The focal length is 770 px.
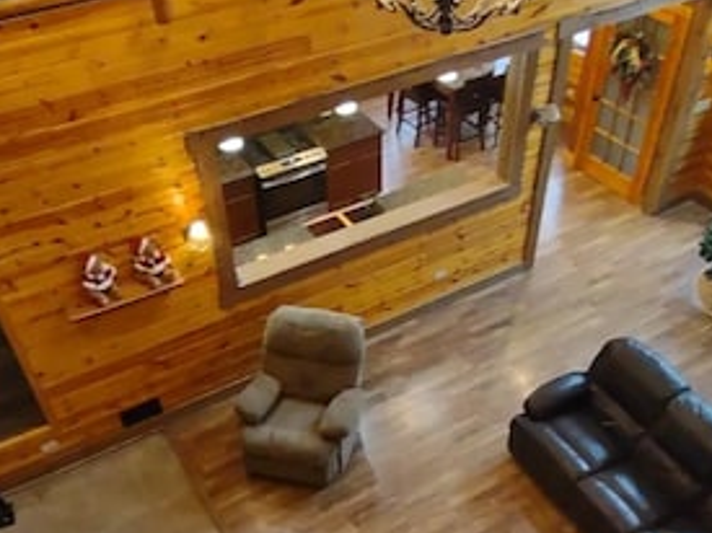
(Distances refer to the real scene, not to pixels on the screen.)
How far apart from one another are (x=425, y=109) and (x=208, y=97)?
473 centimetres

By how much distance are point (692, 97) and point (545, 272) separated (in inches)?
78.8

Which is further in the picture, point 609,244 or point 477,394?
point 609,244

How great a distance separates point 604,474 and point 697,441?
592 mm

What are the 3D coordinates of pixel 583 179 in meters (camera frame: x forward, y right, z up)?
(8.25, 2.38, 0.85)

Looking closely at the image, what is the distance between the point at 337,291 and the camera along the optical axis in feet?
19.3

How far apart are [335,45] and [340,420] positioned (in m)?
2.29

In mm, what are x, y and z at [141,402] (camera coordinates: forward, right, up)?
(5373, -1501, -973)

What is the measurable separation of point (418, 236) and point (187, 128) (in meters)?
2.12

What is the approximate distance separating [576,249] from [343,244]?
8.48 ft

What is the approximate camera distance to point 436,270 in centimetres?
636

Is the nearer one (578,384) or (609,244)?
(578,384)

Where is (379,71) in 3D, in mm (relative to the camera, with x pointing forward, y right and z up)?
(5141, 154, 1187)

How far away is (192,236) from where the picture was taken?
4.89 meters

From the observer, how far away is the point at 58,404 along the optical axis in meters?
5.02

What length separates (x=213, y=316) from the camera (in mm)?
5379

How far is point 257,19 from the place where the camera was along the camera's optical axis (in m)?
4.52

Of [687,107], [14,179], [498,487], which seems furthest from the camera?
[687,107]

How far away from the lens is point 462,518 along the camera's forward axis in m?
4.89

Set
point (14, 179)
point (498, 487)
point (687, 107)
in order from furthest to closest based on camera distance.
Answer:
point (687, 107)
point (498, 487)
point (14, 179)

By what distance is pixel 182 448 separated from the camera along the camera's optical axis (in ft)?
17.6

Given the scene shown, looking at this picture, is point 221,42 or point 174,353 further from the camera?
point 174,353

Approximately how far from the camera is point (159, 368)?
17.5 ft
